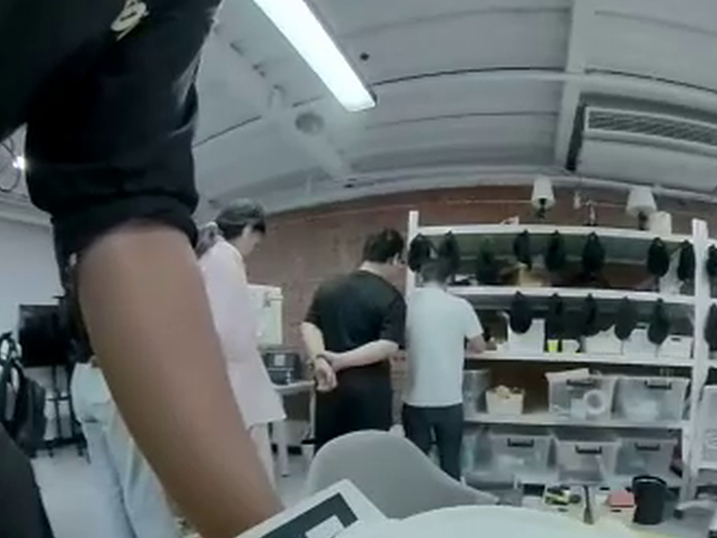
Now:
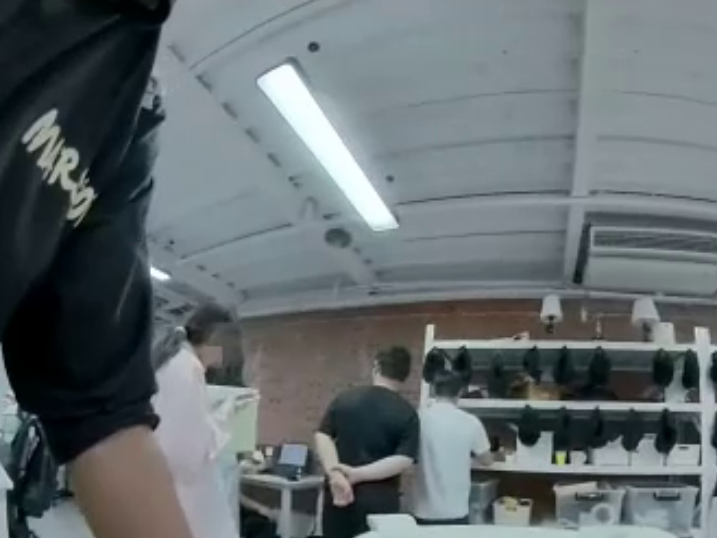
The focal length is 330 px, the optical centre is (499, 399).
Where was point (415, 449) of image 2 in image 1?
[400, 335]
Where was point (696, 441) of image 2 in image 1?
[689, 333]
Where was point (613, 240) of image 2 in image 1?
[609, 123]
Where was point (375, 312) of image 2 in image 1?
[353, 206]
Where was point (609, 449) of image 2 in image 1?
[601, 338]
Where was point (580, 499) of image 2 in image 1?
[572, 385]
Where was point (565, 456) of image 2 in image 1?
[557, 344]
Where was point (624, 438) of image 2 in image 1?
[617, 328]
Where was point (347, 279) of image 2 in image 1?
[321, 173]
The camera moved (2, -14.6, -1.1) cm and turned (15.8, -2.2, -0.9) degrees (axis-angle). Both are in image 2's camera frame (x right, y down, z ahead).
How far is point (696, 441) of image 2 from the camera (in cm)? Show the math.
Same point in image 1: (689, 333)
Lens distortion: too large to triangulate
Depth ≈ 218.2 cm
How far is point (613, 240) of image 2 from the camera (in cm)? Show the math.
Same point in image 1: (609, 123)
Lens distortion: too large to triangulate
Depth ≈ 228.6 cm
